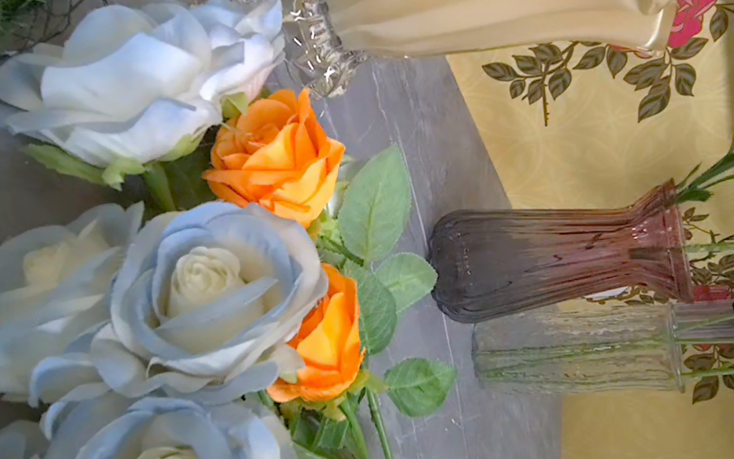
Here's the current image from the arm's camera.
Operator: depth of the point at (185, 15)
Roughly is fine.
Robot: About 8 inches
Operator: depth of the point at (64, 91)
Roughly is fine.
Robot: About 7 inches
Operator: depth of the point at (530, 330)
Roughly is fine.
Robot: About 22 inches
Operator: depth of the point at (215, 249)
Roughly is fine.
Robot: About 8 inches
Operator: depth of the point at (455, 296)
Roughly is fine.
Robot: About 20 inches
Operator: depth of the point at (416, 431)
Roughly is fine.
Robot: About 18 inches
